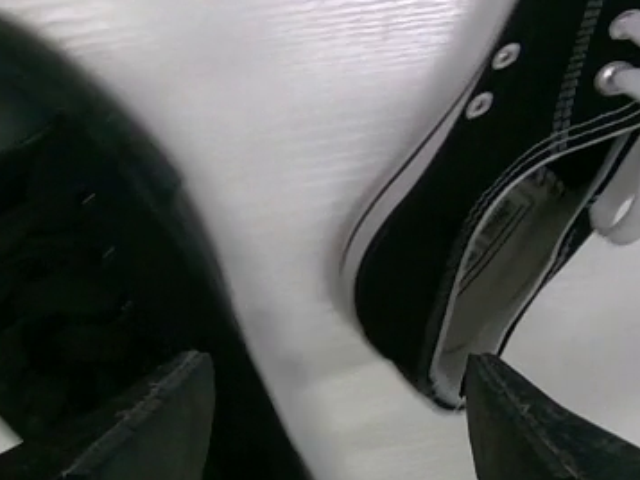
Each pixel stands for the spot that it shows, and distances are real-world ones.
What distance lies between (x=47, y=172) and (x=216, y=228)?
6.9 centimetres

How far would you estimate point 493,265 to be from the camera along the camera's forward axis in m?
0.217

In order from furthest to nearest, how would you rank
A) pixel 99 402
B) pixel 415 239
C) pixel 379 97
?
pixel 379 97 > pixel 415 239 > pixel 99 402

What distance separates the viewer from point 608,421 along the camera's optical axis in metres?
0.295

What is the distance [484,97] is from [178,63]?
4.02 inches

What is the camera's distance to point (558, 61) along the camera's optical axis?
208 mm

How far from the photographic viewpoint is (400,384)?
276 millimetres

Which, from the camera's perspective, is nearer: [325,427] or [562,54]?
[562,54]

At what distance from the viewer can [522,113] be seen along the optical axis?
21.1 centimetres

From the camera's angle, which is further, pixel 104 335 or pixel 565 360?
pixel 565 360

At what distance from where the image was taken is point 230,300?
257mm

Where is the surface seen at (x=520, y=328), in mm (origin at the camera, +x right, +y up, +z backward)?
(82, -36, -280)

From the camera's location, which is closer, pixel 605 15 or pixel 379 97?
pixel 605 15

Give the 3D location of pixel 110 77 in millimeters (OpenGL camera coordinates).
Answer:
(-69, 53, -240)

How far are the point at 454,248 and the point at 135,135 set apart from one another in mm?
107

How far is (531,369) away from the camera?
0.284 metres

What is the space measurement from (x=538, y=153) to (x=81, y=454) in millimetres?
159

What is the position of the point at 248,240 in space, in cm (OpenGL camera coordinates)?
(-2.5, -0.1, -25.6)

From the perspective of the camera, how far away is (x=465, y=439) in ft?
0.936

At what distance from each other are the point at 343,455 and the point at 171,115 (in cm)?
14.6

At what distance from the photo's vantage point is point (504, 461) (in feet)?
0.338

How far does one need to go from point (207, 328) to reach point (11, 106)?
0.268 feet

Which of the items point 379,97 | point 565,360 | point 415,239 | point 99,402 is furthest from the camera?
point 565,360
